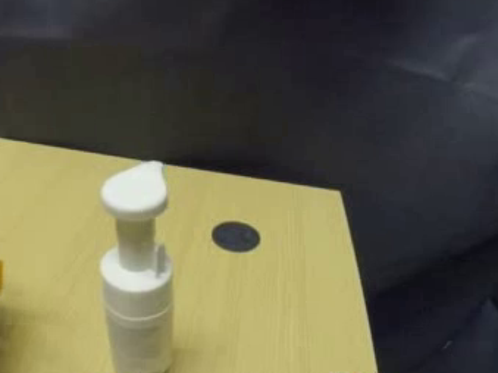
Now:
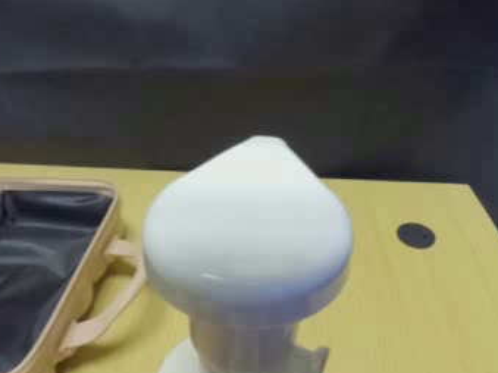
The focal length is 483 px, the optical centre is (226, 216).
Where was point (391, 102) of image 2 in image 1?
[243, 86]
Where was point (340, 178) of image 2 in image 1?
[178, 166]
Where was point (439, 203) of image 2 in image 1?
[288, 205]
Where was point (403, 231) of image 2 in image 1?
[221, 230]
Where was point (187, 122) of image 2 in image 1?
[36, 97]
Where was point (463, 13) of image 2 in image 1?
out of view
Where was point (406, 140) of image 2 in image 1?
[261, 131]
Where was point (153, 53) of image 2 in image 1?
[9, 25]
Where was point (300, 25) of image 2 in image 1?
out of view
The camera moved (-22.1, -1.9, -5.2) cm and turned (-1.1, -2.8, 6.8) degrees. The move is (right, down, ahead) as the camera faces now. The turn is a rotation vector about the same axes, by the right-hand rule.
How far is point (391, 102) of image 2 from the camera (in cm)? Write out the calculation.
Same point in image 1: (243, 86)
Lens distortion: too large to triangulate
Depth ≈ 68.9 cm
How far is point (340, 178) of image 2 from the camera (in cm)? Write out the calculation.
Same point in image 1: (178, 166)
Lens distortion: too large to triangulate
Depth ≈ 78.0 cm
